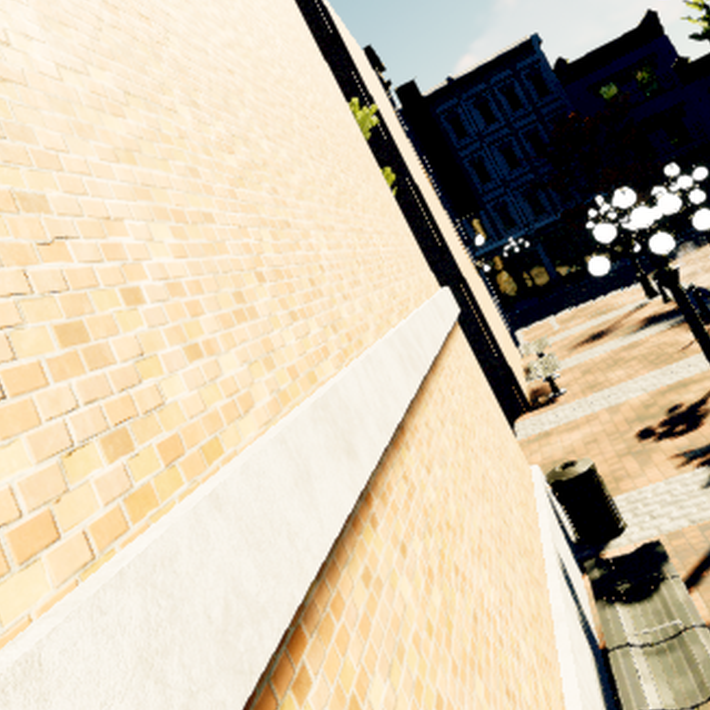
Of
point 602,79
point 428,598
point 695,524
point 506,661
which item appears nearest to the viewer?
point 428,598

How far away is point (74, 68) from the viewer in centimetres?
216

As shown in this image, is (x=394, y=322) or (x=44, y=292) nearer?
(x=44, y=292)

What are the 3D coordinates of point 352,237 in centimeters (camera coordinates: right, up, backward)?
(-3, 97, -557)

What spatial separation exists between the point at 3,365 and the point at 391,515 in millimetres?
2346

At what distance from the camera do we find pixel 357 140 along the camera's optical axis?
350 inches

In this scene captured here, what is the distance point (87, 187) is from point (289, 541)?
3.88 ft

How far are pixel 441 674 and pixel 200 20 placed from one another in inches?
146

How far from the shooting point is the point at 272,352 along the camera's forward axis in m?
2.84

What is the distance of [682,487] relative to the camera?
986 centimetres

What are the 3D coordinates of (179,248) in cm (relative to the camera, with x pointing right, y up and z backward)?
(-63, 38, -239)

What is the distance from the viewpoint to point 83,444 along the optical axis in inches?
59.7

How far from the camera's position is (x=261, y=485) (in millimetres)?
2031

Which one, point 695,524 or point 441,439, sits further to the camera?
point 695,524

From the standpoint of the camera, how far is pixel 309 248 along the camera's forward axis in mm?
4118

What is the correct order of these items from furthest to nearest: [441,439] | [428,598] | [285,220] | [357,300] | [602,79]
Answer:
[602,79] → [441,439] → [357,300] → [285,220] → [428,598]

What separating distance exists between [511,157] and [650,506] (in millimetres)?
34528

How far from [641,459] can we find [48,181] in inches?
435

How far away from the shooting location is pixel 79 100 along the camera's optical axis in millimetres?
2102

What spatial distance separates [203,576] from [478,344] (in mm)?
15739

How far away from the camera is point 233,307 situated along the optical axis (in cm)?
264

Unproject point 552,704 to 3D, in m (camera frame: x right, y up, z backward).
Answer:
(1.15, -2.07, -4.88)

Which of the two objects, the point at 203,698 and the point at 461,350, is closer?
the point at 203,698
